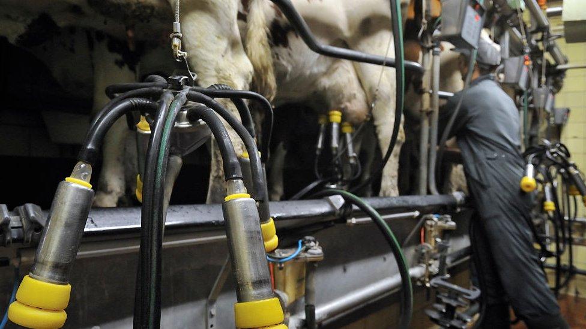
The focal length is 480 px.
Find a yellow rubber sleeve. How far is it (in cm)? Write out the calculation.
Pixel: (43, 294)
Endpoints: (18, 290), (68, 298)
Span in the image = sqrt((68 - 18)**2 + (298 - 290)**2) = 51 px
Physical span ~ 6.3 cm
Depth = focal length * physical span / span in the image = 480 * 6.3 / 51 = 59.3 cm
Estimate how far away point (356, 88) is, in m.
2.311
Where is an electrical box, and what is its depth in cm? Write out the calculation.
Pixel: (516, 71)
Endpoints: (516, 56), (517, 88)
Span in the image = sqrt((517 - 516)**2 + (88 - 56)**2) = 32 px
Physical span ~ 20.7 cm
Depth = focal length * physical span / span in the image = 480 * 20.7 / 32 = 310.5 cm
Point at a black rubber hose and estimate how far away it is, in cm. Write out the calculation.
Pixel: (158, 216)
Endpoints: (149, 328), (179, 92)
Span in the image = sqrt((179 - 149)**2 + (328 - 92)**2) = 238 px
Physical span ~ 32.1 cm
Depth = focal length * physical span / span in the image = 480 * 32.1 / 238 = 64.7 cm
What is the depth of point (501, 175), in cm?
220.6
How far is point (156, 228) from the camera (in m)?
0.642
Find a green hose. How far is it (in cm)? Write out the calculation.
Pixel: (393, 248)
Endpoints: (345, 190), (410, 322)
Span in the image = sqrt((410 - 345)**2 + (322 - 190)**2) = 147 px
Physical span ~ 41.1 cm
Depth = focal length * physical span / span in the image = 480 * 41.1 / 147 = 134.2 cm
